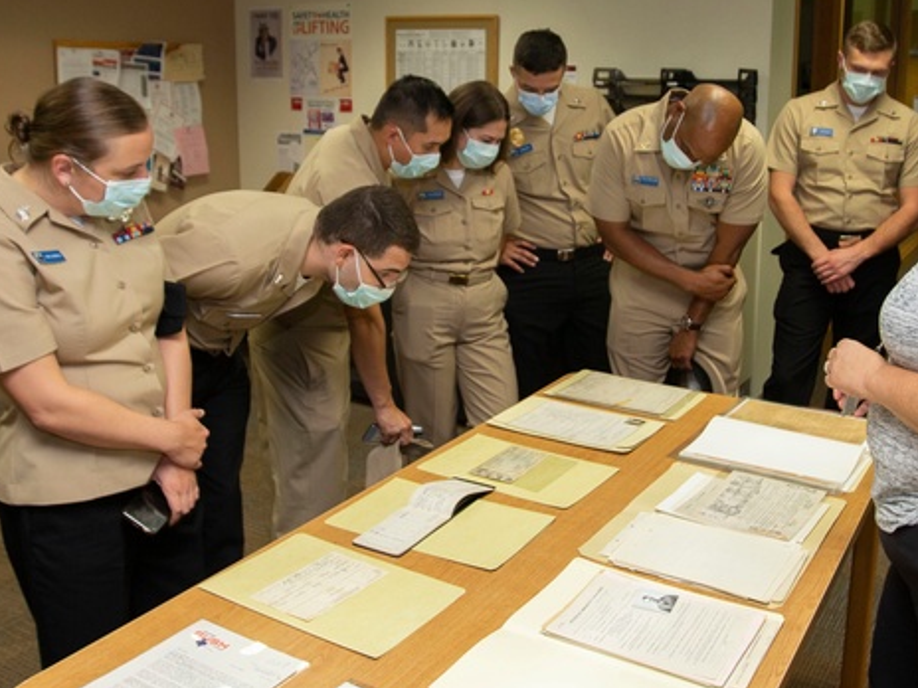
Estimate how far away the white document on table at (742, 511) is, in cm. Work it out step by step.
Edge pixels: (678, 489), (821, 518)
True size ≈ 26.1 cm
Size in pixels = √((821 - 678)² + (518 - 489)²) = 146 px
Focal length ≈ 1000 px
Distance from the camera = focal length × true size / size in pixels = 1000 × 26.1 / 146 = 178.8 cm
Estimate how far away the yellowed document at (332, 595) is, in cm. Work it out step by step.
Edge pixels: (200, 586), (463, 591)
True size ≈ 38.6 cm
Size in pixels = √((463 - 200)² + (591 - 586)²) = 263 px
Distance from the camera = focal length × true size / size in pixels = 1000 × 38.6 / 263 = 146.8 cm
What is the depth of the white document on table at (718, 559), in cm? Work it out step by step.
Edge pixels: (616, 534), (798, 580)
True size ≈ 29.5 cm
Size in pixels = √((798 - 616)² + (580 - 534)²) = 188 px
Distance from the camera = focal length × true size / size in pixels = 1000 × 29.5 / 188 = 156.9 cm
